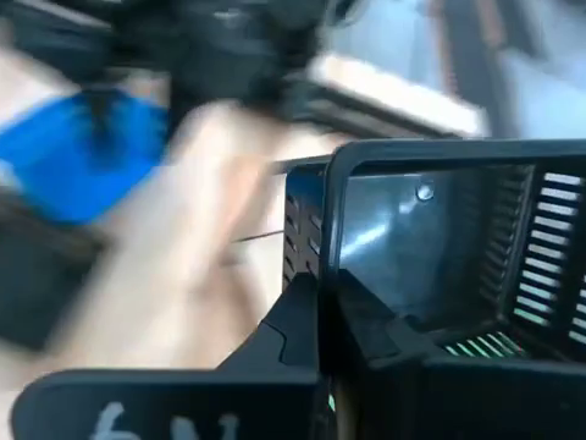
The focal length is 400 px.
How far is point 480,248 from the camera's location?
0.20 metres

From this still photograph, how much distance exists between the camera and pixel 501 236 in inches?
7.73

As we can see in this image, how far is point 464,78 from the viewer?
2189mm

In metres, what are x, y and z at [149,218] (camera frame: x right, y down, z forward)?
(-0.162, -0.002, 0.435)

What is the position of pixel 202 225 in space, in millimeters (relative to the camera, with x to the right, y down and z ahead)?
(-107, 6, 458)

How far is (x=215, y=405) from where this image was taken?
34 mm

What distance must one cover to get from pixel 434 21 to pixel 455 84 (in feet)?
1.67

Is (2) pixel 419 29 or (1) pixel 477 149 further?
(2) pixel 419 29

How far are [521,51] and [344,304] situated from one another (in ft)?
10.17

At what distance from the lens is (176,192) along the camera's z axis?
465mm

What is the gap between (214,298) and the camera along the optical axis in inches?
16.59

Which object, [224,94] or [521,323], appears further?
[224,94]

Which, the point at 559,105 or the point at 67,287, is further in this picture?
the point at 559,105

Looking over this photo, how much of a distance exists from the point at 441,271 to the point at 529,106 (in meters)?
2.54

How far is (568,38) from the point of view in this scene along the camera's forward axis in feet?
9.71

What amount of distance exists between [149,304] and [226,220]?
0.444ft

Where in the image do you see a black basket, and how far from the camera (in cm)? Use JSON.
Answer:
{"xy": [463, 245], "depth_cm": 19.2}

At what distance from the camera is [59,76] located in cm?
22.7
